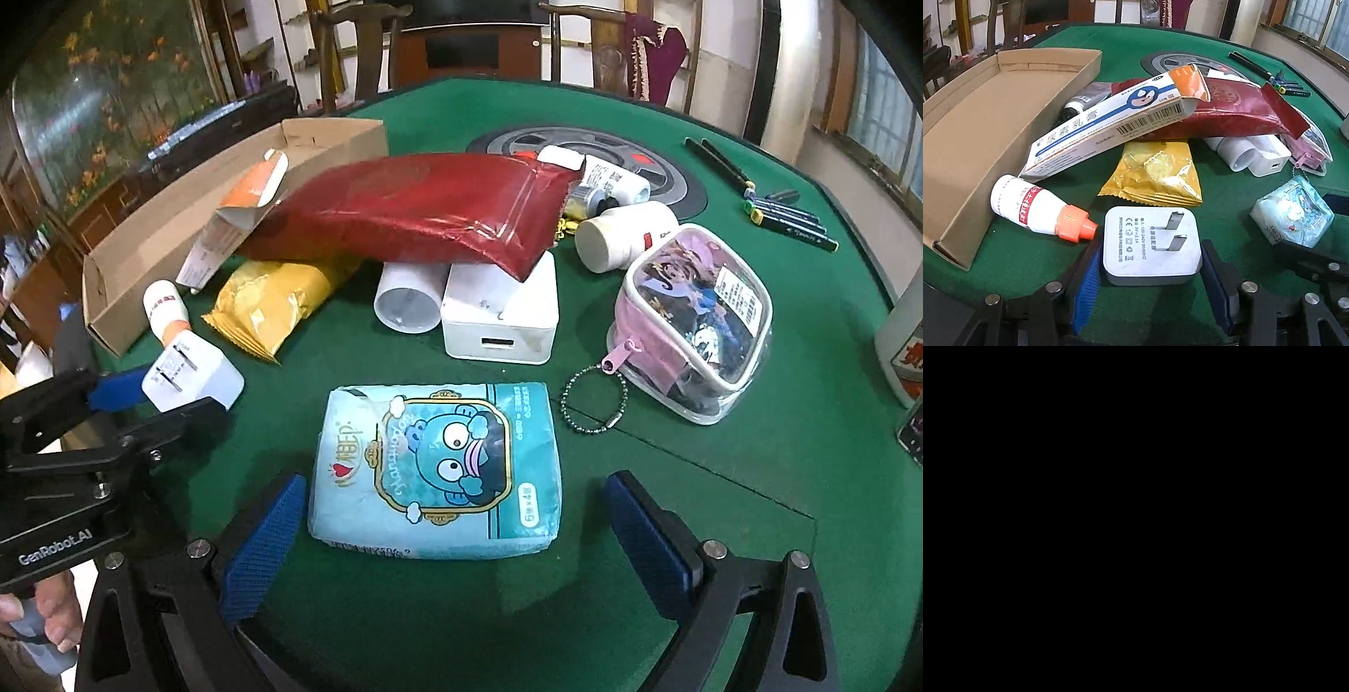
**Depth comparison between the white plug adapter at pixel [1152, 244] and the spot at [1009, 83]: which is farther?**
The spot at [1009, 83].

**Work out how much farther the spot at [1070, 23] lies from the camera than the spot at [1293, 216] does.**
About 536 millimetres.

**Camera distance of the green table at pixel [1017, 261]?**
About 113 millimetres.

**Tell me if the orange cap at pixel [1073, 223] is farther away than the spot at [1019, 139].**
No.

**depth of the spot at [1322, 153]**
About 168 millimetres.

**How far does the camera sit from the spot at [1237, 18]?**
About 1425 millimetres.

